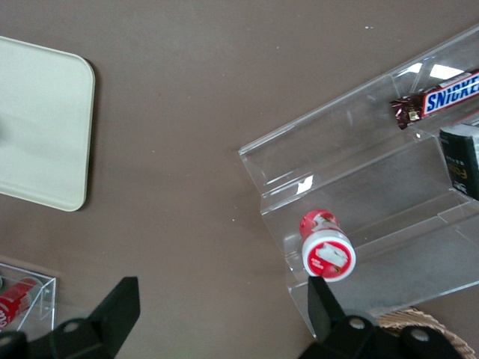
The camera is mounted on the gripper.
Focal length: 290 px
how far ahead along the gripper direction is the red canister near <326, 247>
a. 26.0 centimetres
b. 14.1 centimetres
b. 14.1 centimetres
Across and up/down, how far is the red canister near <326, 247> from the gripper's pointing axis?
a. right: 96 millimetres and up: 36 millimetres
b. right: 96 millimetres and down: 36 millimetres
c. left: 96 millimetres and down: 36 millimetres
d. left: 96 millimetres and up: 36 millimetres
b. right: 96 millimetres and down: 36 millimetres
